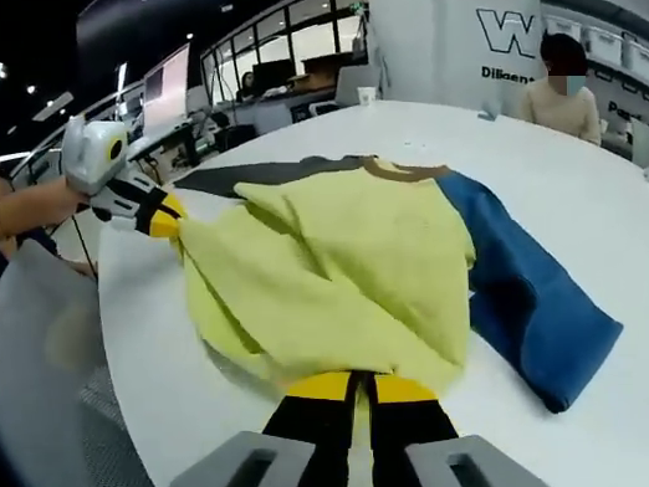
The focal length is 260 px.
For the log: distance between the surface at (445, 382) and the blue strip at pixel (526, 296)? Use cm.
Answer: 7.9 centimeters.
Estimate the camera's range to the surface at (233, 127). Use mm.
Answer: 2500 millimeters.
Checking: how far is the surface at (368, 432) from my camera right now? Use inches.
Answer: 4.8 inches.
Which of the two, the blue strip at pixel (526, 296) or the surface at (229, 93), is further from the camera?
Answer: The surface at (229, 93).
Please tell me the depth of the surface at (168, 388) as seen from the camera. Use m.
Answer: 0.161 meters.
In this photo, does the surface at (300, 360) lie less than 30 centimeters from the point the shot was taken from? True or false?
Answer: True.
